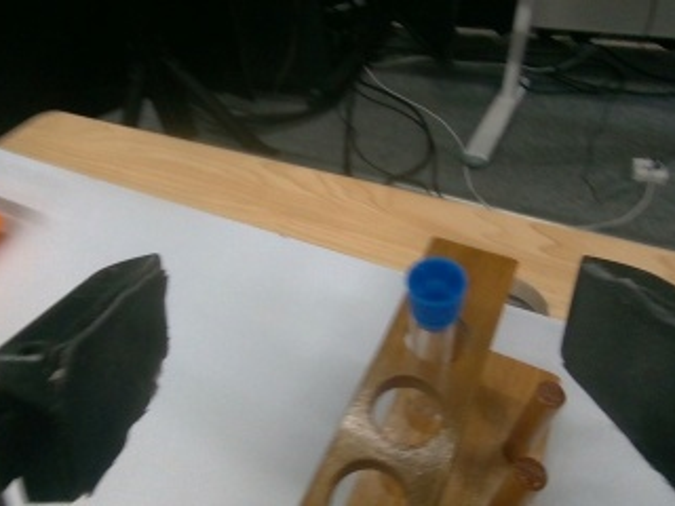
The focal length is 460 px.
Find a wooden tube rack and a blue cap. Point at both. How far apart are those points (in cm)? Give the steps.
Wooden tube rack: at (444, 464), depth ≈ 13.3 cm
Blue cap: at (437, 279), depth ≈ 12.9 cm
Difference across the image ≈ 5.4 cm
Depth difference = 13.3 - 12.9 = 0.4 cm
Distance = √(difference across the image² + depth difference²) = √(5.4² + 0.4²) = 5.4 cm
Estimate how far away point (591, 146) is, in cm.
133.6
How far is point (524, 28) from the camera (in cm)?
133.2
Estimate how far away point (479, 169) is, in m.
1.33
